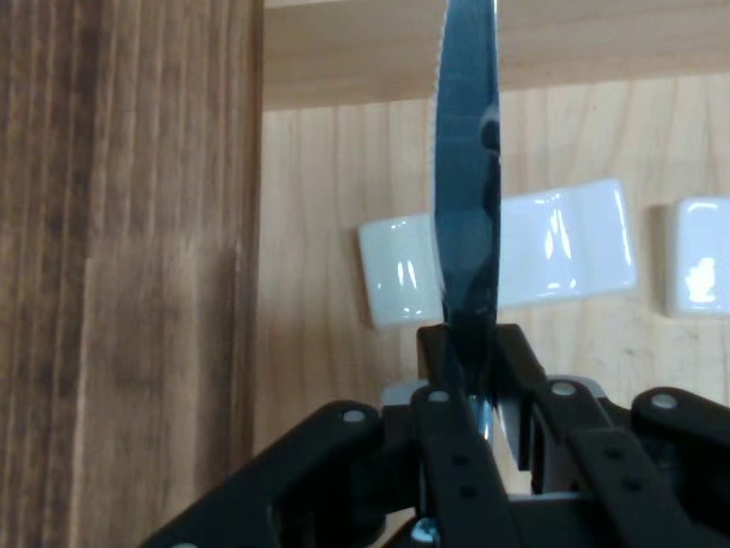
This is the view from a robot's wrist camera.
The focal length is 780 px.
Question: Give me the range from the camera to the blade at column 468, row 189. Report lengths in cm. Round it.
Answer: It's roughly 17 centimetres from the lens.

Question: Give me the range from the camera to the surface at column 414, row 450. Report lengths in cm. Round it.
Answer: It's roughly 14 centimetres from the lens.

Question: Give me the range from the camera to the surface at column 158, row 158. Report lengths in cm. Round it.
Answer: It's roughly 24 centimetres from the lens.

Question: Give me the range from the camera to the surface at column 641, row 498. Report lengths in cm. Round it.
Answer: It's roughly 11 centimetres from the lens.

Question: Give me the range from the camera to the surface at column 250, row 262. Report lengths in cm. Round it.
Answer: It's roughly 24 centimetres from the lens.

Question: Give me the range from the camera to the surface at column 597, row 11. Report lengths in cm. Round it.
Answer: It's roughly 28 centimetres from the lens.

